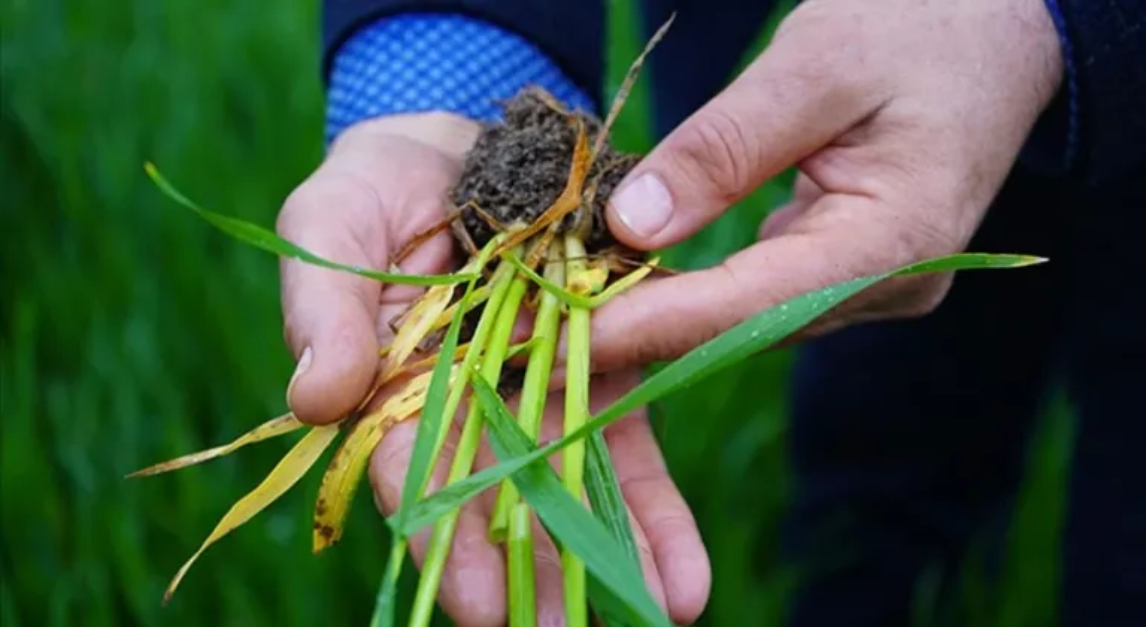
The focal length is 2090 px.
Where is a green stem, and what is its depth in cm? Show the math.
Pixel: (534, 387)
Edges: (499, 539), (558, 250)
Span in the image = √((558 - 499)² + (539 - 250)²) = 295 px
Physical span ≈ 7.2 cm
Distance from the camera = focal length × physical span / span in the image = 2090 × 7.2 / 295 = 51.0 cm
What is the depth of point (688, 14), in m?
0.684
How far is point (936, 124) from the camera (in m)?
0.548
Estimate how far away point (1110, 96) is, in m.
0.554
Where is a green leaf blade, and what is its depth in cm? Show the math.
Pixel: (708, 366)
Edges: (408, 523), (1043, 259)
Span in the image = √((1043 - 408)² + (523 - 259)²) = 688 px
Physical span ≈ 15.3 cm
Distance from the camera = focal length × physical span / span in the image = 2090 × 15.3 / 688 = 46.5 cm
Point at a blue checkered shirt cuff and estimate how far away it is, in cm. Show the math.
Pixel: (436, 70)
Edges: (332, 73), (576, 85)
Span in the image = √((576 - 332)² + (85 - 73)²) = 244 px
Physical span ≈ 7.5 cm
Distance from the camera = focal length × physical span / span in the image = 2090 × 7.5 / 244 = 64.2 cm
